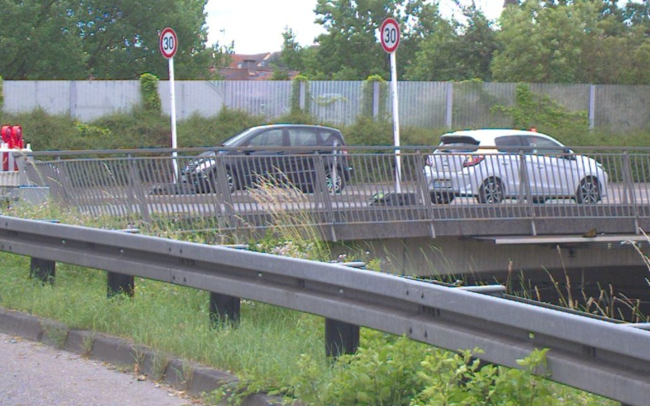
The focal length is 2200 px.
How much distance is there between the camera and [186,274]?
14.8 metres

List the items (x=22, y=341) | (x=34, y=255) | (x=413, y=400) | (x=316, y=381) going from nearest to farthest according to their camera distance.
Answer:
(x=413, y=400)
(x=316, y=381)
(x=22, y=341)
(x=34, y=255)

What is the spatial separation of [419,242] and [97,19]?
116 feet

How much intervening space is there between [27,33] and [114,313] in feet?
189

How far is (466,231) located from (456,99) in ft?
67.4

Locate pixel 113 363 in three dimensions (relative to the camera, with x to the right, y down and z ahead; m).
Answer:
(-1.39, 1.04, 14.40)

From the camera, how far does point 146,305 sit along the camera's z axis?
1586 centimetres

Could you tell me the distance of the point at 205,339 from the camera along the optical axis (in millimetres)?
13566

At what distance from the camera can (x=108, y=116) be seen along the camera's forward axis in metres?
52.7

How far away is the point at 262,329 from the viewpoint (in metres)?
14.8

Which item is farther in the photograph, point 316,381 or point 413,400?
point 316,381

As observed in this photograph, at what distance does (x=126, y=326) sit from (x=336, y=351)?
10.1ft

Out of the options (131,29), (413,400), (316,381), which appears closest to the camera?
(413,400)

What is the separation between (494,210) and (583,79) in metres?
21.7

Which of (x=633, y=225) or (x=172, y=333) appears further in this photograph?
(x=633, y=225)

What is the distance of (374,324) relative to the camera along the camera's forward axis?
11.8 meters

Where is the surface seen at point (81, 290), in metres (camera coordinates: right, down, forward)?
(-1.86, 0.66, 16.76)

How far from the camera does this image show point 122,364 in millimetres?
14317

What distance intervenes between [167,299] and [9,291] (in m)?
1.72

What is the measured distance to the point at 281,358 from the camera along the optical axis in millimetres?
12927

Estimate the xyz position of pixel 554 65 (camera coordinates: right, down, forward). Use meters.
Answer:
(6.04, -3.61, 58.14)

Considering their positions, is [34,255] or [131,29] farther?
[131,29]

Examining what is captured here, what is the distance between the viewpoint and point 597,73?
60452mm
